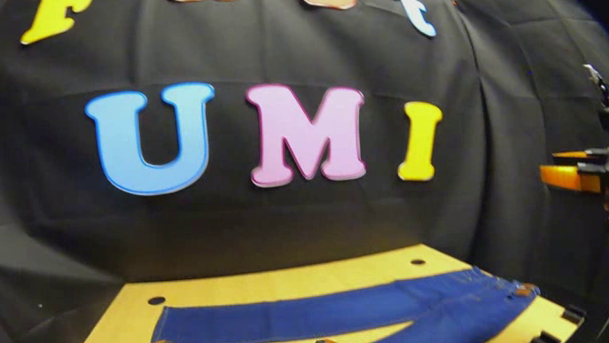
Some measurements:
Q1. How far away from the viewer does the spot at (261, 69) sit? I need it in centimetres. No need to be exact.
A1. 73 cm.

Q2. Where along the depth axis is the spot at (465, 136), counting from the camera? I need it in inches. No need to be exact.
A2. The spot at (465, 136) sits about 43 in away.

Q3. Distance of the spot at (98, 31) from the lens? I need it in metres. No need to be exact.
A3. About 0.54 m from the camera.

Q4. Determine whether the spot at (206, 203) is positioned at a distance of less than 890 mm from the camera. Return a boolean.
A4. True

